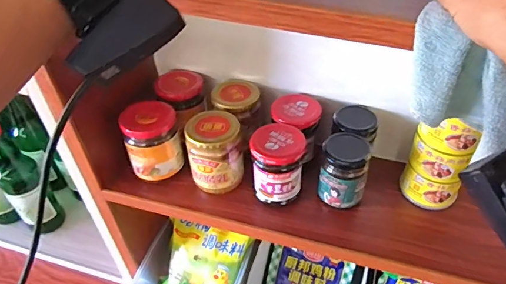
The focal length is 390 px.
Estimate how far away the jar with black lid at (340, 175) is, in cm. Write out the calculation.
Opposite edges: (348, 133), (339, 209)
Real span ≈ 9.4 cm
Span in the image = √((348 - 339)² + (209 - 133)²) = 77 px
Distance = focal length × real span / span in the image = 390 × 9.4 / 77 = 47.6 cm
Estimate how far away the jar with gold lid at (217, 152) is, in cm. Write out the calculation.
Opposite edges: (214, 109), (214, 194)
Real span ≈ 10.8 cm
Span in the image = 194 - 109 = 85 px
Distance = focal length × real span / span in the image = 390 × 10.8 / 85 = 49.6 cm
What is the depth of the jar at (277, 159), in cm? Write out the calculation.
Opposite edges: (277, 123), (277, 205)
Real span ≈ 10.3 cm
Span in the image = 205 - 123 = 82 px
Distance = focal length × real span / span in the image = 390 × 10.3 / 82 = 49.0 cm
